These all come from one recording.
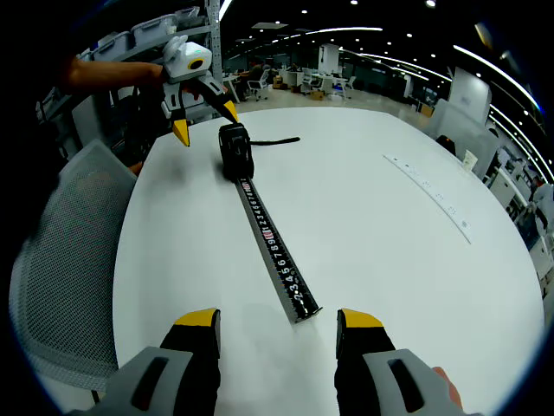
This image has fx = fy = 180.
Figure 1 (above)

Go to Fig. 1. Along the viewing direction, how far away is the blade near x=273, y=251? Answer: Approximately 7.8 in
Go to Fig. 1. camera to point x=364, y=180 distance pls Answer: Approximately 12.1 in
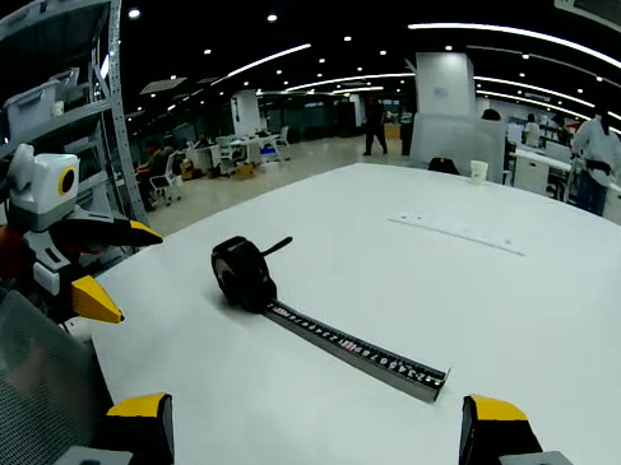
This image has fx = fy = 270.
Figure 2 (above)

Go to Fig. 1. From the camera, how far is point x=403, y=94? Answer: Approximately 140.7 in
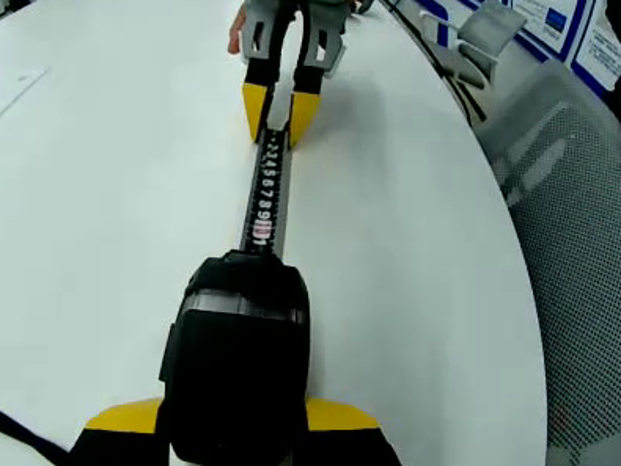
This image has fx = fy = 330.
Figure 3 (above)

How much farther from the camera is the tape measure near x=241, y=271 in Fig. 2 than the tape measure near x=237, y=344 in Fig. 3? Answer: 8.7 in
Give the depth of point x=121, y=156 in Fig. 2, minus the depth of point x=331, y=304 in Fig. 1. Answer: 25.8 in
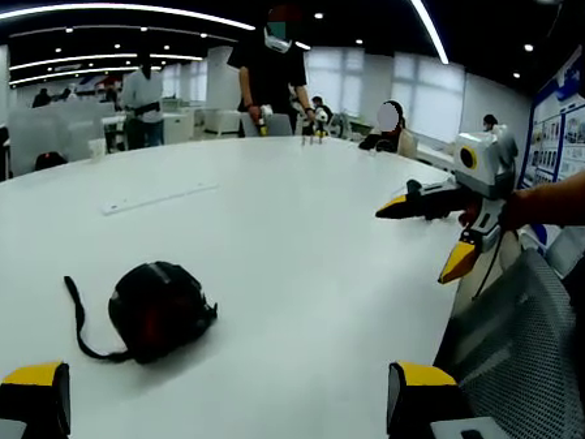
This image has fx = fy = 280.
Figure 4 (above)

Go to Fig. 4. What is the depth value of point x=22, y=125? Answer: Approximately 26.4 in
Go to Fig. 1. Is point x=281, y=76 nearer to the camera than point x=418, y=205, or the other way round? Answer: Point x=418, y=205
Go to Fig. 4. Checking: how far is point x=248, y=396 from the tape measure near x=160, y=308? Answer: Approximately 4.4 in
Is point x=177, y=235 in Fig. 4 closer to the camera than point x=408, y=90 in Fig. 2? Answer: Yes
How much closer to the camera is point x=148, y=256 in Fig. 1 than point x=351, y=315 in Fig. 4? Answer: 5.1 in
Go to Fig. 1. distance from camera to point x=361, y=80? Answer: Approximately 153.7 in
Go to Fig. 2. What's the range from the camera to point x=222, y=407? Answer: Approximately 7.9 in
